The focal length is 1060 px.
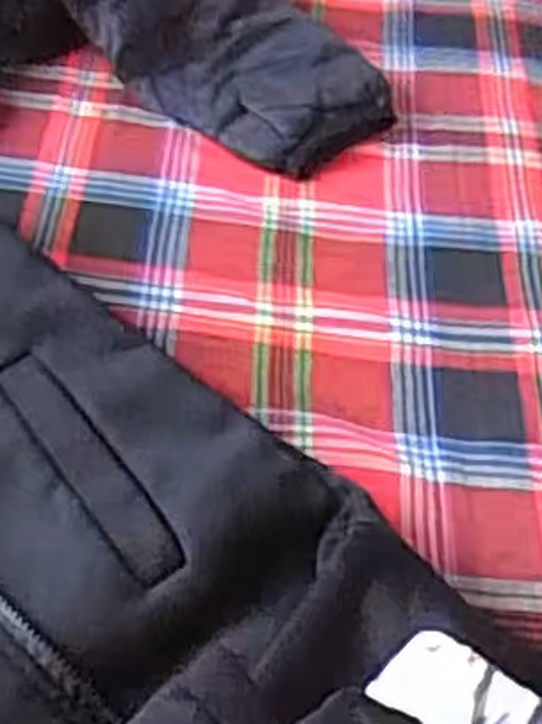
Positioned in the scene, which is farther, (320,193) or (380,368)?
(320,193)

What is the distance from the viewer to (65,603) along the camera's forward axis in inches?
17.76

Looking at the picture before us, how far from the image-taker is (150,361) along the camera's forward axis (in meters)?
0.527

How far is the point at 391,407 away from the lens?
0.560 meters

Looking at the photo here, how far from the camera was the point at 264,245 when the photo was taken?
2.054 ft

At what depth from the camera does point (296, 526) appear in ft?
1.597

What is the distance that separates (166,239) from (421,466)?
0.661ft

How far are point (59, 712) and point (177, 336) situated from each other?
0.210 metres

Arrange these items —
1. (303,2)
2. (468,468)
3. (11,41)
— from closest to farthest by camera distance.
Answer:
(468,468) → (11,41) → (303,2)

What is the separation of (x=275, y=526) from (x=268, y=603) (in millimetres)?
34

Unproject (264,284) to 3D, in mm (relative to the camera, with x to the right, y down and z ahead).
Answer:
(-4, -44, 604)

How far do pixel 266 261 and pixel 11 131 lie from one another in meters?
0.187

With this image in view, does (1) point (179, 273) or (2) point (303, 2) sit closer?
(1) point (179, 273)

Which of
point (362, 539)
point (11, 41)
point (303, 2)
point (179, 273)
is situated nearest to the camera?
point (362, 539)

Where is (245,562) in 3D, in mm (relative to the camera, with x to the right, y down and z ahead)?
(-12, 87, 475)

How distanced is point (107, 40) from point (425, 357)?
298 mm

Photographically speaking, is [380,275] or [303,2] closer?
[380,275]

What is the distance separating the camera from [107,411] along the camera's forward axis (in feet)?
1.666

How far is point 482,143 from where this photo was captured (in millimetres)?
685

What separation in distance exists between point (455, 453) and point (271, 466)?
10.4cm

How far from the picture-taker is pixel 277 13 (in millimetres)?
724

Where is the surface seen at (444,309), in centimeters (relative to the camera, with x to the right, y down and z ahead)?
(9.7, -3.0, 59.9)

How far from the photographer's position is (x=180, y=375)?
1.711ft
